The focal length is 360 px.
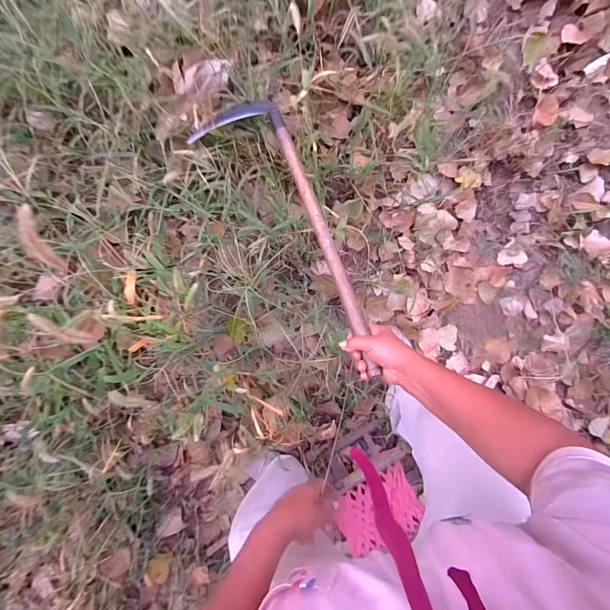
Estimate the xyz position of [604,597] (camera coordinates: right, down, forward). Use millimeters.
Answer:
(163, 160, 195)

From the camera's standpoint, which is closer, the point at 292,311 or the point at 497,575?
the point at 497,575

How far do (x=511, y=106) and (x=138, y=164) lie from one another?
0.99 meters

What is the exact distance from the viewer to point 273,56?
884 mm

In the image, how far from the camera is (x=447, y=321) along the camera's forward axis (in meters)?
1.08

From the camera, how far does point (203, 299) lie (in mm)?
827

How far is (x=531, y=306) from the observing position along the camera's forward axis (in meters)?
1.04

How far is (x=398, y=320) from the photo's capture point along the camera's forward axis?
1.04 meters

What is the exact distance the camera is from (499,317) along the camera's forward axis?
1053 mm

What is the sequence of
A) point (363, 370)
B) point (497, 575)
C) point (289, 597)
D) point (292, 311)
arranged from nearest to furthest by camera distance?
point (497, 575) < point (289, 597) < point (363, 370) < point (292, 311)

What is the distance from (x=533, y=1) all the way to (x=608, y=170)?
1.758 ft

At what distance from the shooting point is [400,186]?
100.4cm

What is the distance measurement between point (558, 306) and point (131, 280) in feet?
3.56

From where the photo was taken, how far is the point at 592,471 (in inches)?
11.94

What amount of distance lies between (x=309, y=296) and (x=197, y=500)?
72.3cm

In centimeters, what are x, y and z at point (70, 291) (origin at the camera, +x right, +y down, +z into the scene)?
(-47.4, -2.8, 72.3)

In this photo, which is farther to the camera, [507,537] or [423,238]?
[423,238]

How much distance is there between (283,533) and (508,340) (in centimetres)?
86.6

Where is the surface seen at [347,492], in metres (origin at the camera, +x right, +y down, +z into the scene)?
(0.106, 0.470, 0.900)

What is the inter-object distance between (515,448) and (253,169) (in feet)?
2.41

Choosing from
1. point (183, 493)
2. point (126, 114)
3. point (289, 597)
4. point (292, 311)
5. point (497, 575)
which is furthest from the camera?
point (183, 493)

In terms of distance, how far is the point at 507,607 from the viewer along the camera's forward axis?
23.0 centimetres

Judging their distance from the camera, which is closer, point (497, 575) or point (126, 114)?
point (497, 575)
